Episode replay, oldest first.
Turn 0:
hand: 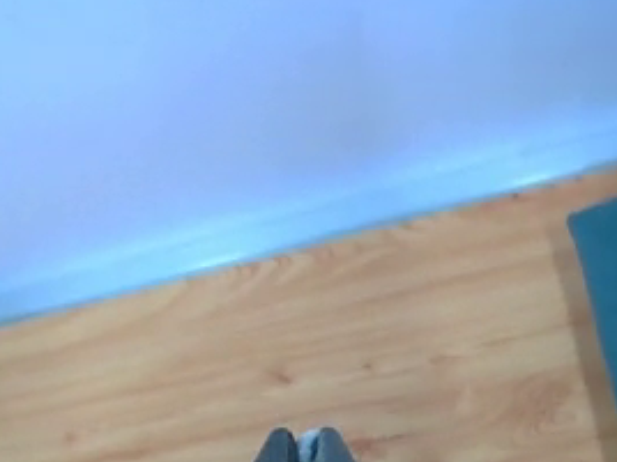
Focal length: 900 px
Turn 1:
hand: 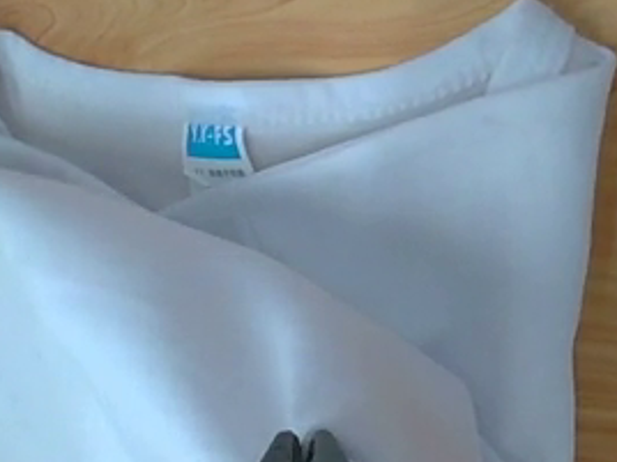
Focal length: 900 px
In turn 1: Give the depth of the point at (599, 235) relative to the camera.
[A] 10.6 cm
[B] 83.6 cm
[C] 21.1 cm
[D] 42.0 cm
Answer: C
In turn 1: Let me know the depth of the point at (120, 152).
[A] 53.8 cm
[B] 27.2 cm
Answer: B
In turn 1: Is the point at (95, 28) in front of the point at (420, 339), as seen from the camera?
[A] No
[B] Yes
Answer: A
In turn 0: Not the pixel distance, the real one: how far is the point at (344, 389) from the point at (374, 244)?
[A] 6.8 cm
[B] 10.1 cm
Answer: B
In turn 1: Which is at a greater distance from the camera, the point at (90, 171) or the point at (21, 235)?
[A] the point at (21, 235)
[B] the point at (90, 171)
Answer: B
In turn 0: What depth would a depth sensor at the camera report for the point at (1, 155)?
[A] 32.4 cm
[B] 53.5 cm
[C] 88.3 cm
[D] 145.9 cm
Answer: B
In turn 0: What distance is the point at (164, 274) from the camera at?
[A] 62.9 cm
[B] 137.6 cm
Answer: A
